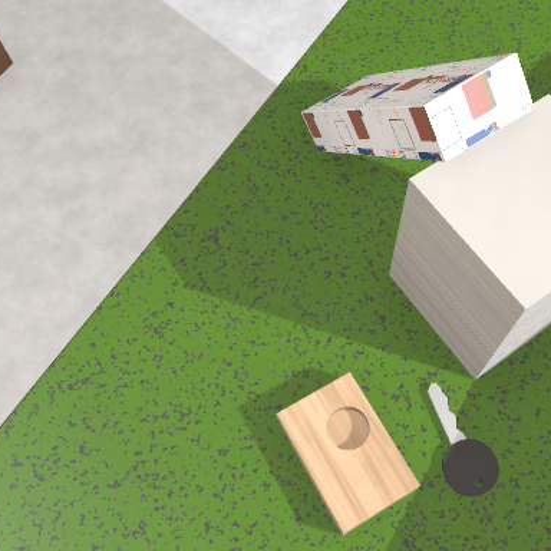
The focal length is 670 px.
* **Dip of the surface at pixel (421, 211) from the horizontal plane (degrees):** 90
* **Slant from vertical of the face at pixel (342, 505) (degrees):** 90
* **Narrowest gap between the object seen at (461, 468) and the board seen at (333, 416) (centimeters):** 1.5
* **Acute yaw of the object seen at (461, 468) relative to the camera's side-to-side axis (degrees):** 62
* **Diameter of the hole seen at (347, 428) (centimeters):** 2.1
